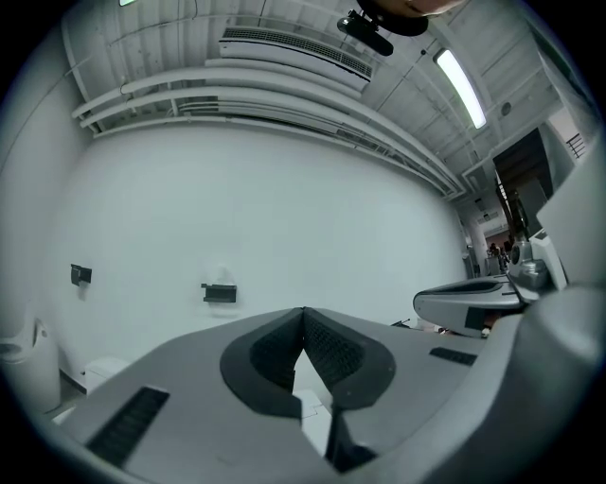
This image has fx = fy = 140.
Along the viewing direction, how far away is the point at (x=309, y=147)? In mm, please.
1287 mm
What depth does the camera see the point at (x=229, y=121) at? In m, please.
1.022 m
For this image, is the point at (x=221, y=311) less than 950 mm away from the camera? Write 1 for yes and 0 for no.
1
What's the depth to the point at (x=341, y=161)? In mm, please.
1376 mm
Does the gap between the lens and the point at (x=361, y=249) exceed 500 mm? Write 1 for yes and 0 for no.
1
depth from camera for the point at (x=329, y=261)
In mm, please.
974 mm
